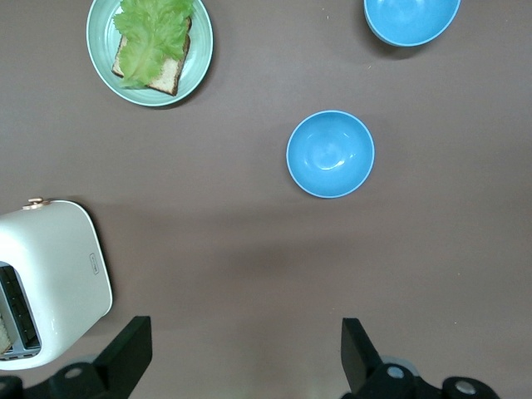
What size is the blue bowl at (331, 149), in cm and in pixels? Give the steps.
Real size: about 13.5 cm
Edges: (311, 193), (350, 115)
Size in the image = sqrt((350 - 311)^2 + (193 - 115)^2) = 87 px
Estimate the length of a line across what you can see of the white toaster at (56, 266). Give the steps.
Real size: about 24.9 cm
Edges: (56, 200), (56, 357)
Size in the image = 357 - 200 = 157 px
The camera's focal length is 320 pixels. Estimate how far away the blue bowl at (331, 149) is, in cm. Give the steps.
Depth = focal length * real size / size in the image = 320 * 13.5 / 87 = 49.7 cm
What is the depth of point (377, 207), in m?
0.56
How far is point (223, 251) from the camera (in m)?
0.58
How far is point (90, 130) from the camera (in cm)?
55.0
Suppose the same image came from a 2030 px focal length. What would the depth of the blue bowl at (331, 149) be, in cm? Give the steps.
Depth = focal length * real size / size in the image = 2030 * 13.5 / 87 = 315.0 cm
